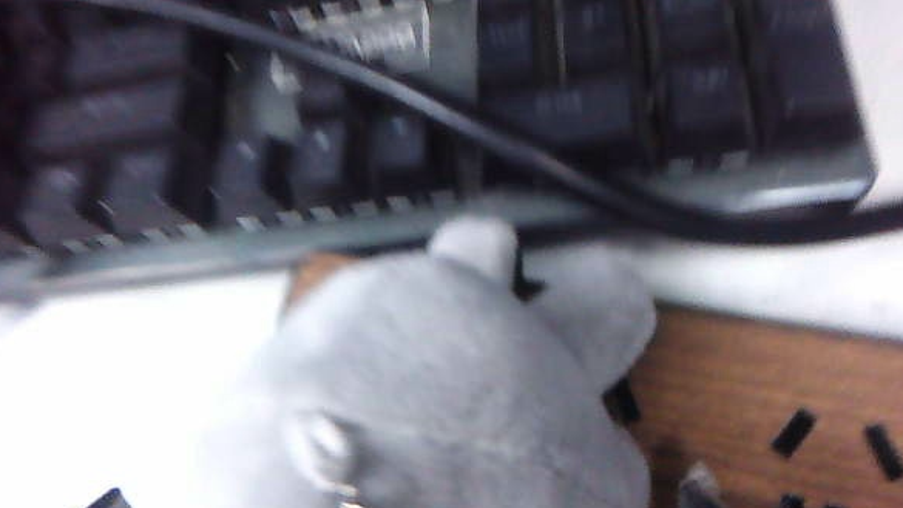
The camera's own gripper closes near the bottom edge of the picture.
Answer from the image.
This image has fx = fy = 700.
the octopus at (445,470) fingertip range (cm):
2
